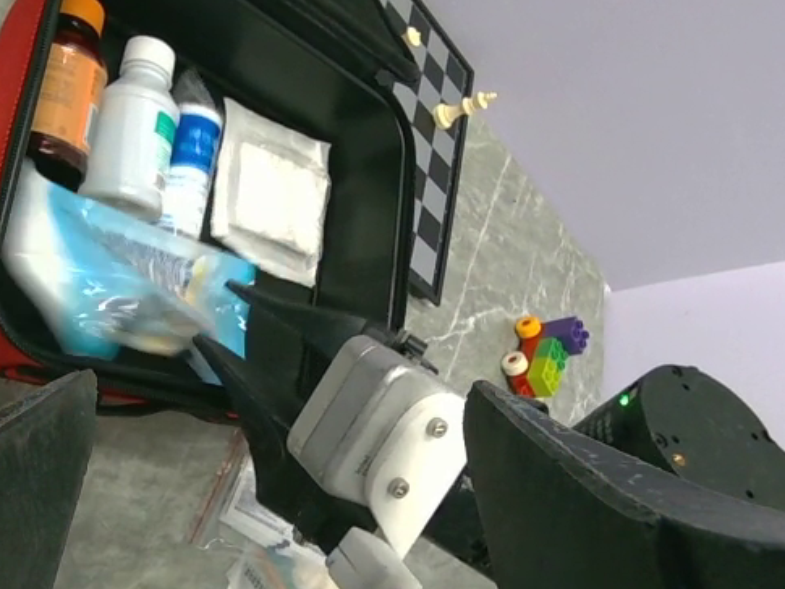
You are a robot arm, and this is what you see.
Operator: How far ahead, along the approach direction, is the white bottle at pixel x=128, y=165 from the gripper fingers? A rough figure will do.
Robot: Along where the gripper points, the separation between its tips and the white bottle at pixel x=128, y=165 is 19 centimeters.
Operator: How far ahead, along the approach direction, is the brown bottle at pixel x=73, y=76 from the gripper fingers? A rough figure will do.
Robot: Along where the gripper points, the separation between its tips and the brown bottle at pixel x=73, y=76 is 21 centimeters.
